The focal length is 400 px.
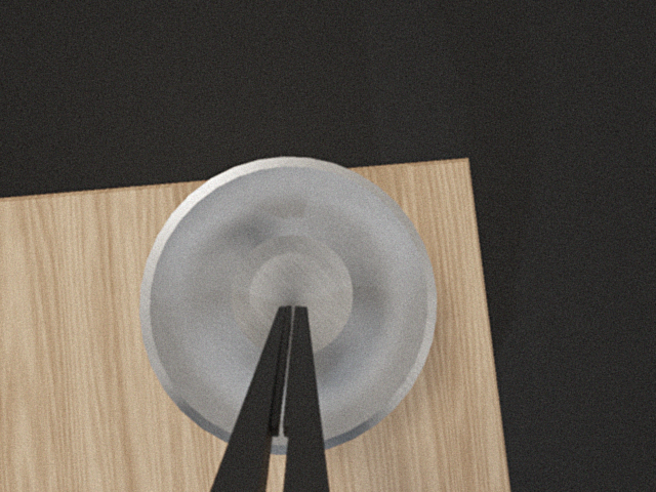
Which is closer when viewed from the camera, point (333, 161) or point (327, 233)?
point (327, 233)

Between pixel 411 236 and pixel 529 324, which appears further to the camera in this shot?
pixel 529 324

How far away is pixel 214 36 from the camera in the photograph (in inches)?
32.26

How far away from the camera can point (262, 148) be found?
0.815m

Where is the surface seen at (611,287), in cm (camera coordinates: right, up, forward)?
(61.6, -9.0, 86.8)

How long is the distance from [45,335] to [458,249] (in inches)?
6.83

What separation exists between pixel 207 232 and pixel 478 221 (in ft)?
2.603

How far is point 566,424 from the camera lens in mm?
841

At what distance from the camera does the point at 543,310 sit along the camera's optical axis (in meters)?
0.851

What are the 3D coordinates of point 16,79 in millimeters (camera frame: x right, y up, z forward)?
(-607, 325, 779)

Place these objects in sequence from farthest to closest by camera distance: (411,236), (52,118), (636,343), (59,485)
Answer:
(636,343), (52,118), (59,485), (411,236)

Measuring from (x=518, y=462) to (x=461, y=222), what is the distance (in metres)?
0.864

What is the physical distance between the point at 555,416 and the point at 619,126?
651mm

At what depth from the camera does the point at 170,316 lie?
0.136 m

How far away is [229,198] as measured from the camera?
0.457 feet

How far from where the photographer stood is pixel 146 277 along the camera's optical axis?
0.405ft

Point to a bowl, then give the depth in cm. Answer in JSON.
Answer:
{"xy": [283, 259], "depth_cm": 16.4}

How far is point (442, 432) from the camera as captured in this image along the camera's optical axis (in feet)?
0.558
